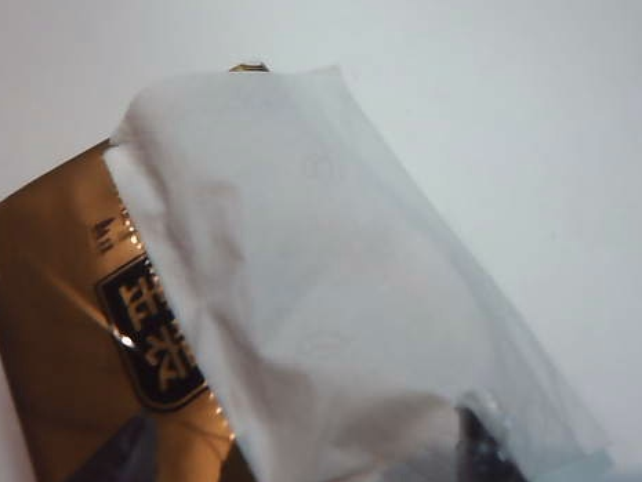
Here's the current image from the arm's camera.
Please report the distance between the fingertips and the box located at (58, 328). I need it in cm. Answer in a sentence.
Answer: Measured from the fingertips, the box located at (58, 328) is 8.3 cm away.
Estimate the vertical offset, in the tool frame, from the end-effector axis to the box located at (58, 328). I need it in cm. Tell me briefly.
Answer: Move the gripper 2.7 cm down.
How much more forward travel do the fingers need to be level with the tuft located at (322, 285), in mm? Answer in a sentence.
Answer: Measured along the approach axis, the fingertips are short of the tuft located at (322, 285) by 41 mm.
